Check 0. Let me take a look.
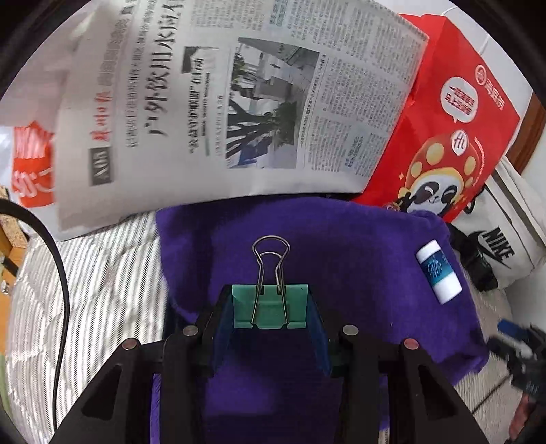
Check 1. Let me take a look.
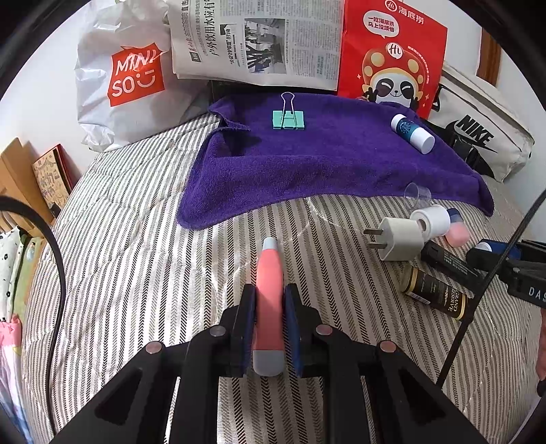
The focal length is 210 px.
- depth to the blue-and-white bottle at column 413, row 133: 23.5 cm
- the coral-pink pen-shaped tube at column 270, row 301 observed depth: 11.5 cm
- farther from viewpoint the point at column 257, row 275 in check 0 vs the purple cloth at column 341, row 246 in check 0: the purple cloth at column 341, row 246 in check 0
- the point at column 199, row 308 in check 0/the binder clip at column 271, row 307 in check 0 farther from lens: the point at column 199, row 308 in check 0
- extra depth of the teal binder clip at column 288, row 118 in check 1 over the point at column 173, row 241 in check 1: 9.4 cm
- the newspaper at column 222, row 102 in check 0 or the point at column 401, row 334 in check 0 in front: the newspaper at column 222, row 102 in check 0
